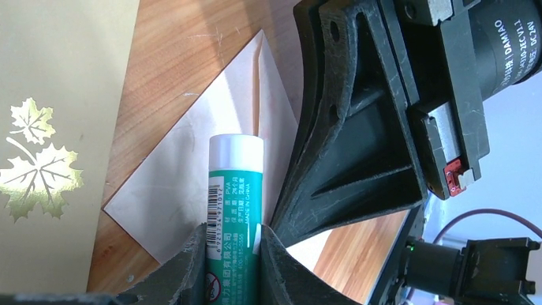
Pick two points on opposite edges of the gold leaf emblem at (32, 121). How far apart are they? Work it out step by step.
True size: about 1.2 cm
Opposite edges: (32, 142), (33, 99)
Apparent size = sqrt((33 - 32)^2 + (142 - 99)^2) = 43 px
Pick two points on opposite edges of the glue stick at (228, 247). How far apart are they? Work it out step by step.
True size: about 1.8 cm
Opposite edges: (206, 247), (258, 248)
Apparent size = sqrt((258 - 206)^2 + (248 - 247)^2) = 52 px
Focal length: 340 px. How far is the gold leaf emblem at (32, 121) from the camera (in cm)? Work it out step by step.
Depth = focal length * true size / apparent size = 340 * 1.2 / 43 = 9.5 cm
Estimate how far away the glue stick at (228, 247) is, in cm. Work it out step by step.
Depth = focal length * true size / apparent size = 340 * 1.8 / 52 = 11.8 cm
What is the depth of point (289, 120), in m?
0.196
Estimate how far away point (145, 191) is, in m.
0.126
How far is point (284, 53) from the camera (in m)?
0.182
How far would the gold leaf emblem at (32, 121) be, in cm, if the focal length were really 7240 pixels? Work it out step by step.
Depth = focal length * true size / apparent size = 7240 * 1.2 / 43 = 202.0 cm
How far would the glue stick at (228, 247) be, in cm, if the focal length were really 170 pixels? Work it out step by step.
Depth = focal length * true size / apparent size = 170 * 1.8 / 52 = 5.9 cm
